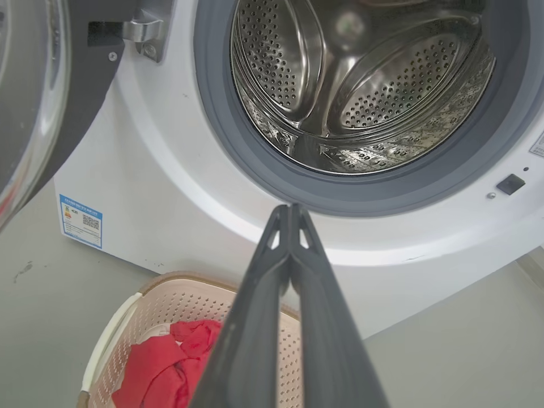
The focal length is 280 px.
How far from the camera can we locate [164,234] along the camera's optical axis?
1.468 feet

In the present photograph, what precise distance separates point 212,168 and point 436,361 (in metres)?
0.75

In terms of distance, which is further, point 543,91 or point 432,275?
point 432,275

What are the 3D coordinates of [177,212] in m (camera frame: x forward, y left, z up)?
(0.408, 0.133, -0.012)

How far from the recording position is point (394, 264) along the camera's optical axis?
389 millimetres

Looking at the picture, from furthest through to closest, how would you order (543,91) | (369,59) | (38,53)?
(369,59)
(543,91)
(38,53)

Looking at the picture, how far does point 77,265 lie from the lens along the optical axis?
20.41 inches

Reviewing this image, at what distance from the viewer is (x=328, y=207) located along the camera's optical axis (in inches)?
14.61

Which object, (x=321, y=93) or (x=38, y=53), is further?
(x=321, y=93)

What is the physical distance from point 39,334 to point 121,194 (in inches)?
9.99

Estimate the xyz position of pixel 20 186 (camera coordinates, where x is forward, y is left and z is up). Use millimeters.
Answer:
(150, 130, 9)

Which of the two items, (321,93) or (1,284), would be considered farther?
(321,93)

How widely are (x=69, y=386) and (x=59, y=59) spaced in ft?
1.57

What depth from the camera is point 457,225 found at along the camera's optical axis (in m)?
0.35

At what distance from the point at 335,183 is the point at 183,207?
0.22m

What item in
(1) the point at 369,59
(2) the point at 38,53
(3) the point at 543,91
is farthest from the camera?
(1) the point at 369,59

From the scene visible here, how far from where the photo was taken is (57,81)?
0.419 feet

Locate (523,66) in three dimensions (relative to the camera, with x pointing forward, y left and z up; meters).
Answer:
(0.223, -0.226, 0.124)

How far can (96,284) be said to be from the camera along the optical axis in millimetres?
510

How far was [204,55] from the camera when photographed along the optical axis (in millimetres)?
277

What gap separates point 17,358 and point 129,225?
0.778 feet

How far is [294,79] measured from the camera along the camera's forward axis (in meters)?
0.65

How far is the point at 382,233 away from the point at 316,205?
0.10m
